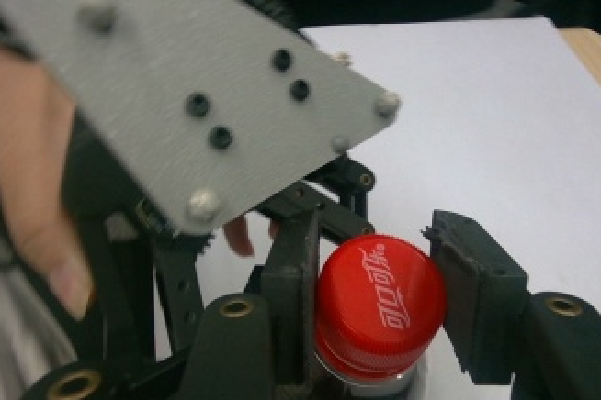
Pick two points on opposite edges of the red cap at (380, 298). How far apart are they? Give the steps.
True size ≈ 3.4 cm
Opposite edges: (380, 233), (380, 384)
Size in the image = 384 - 233 = 151 px
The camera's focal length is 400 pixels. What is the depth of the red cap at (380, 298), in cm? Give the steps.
Depth = focal length * true size / size in the image = 400 * 3.4 / 151 = 9.0 cm
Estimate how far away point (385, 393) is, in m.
0.125
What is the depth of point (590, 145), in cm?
41.0
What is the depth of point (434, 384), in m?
0.272
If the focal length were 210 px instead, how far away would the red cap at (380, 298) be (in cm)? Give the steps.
Depth = focal length * true size / size in the image = 210 * 3.4 / 151 = 4.7 cm
